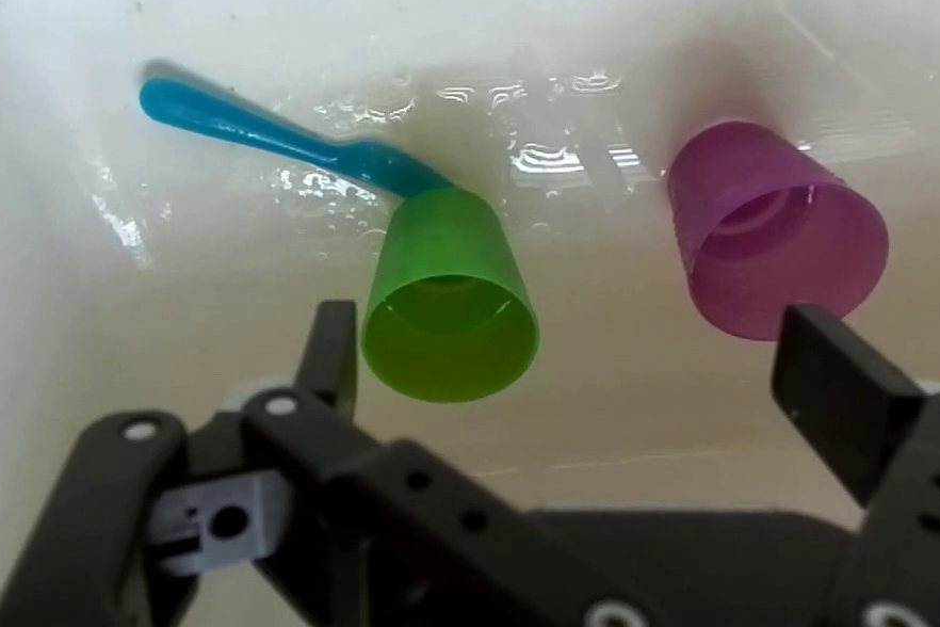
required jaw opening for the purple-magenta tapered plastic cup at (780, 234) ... 0.098m
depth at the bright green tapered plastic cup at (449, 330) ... 0.377m
